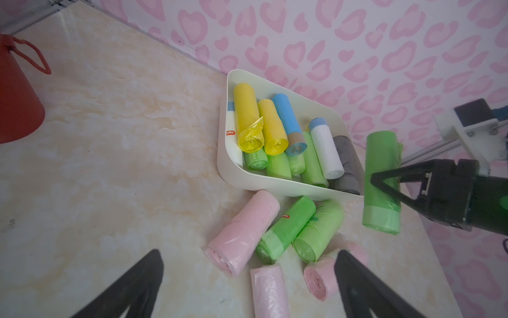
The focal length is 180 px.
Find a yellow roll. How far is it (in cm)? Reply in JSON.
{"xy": [249, 123], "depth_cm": 32.8}
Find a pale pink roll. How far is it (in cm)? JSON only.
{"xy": [231, 247], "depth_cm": 24.5}
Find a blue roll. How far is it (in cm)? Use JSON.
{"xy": [297, 147], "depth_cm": 36.8}
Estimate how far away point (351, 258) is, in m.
0.08
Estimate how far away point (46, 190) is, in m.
0.22
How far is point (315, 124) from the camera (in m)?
0.45
